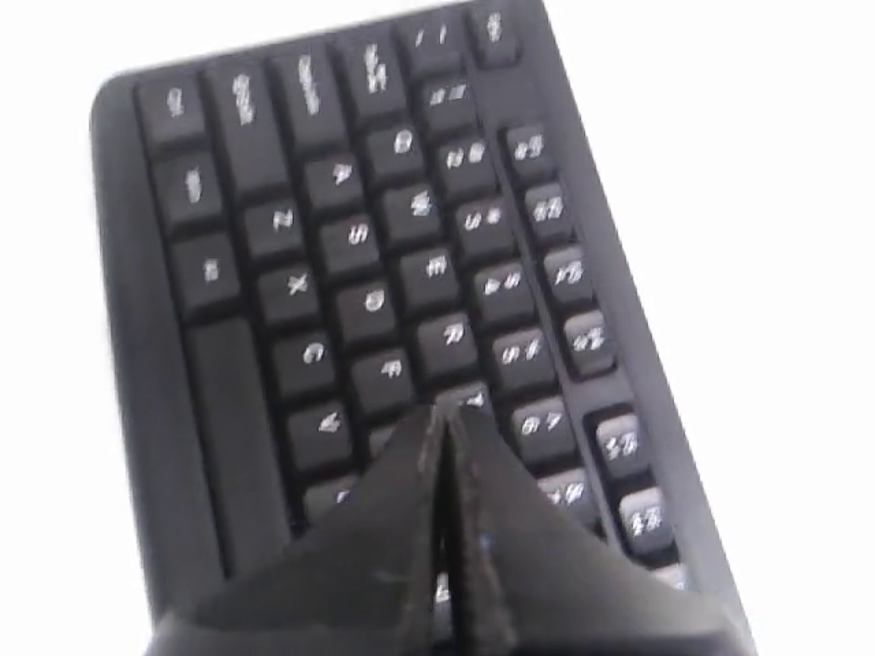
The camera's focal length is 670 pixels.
lateral correction for the keyboard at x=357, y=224 ... Left
Camera frame vertical offset sign from the gripper axis for the keyboard ... Up
the keyboard depth value ... 18.8 centimeters
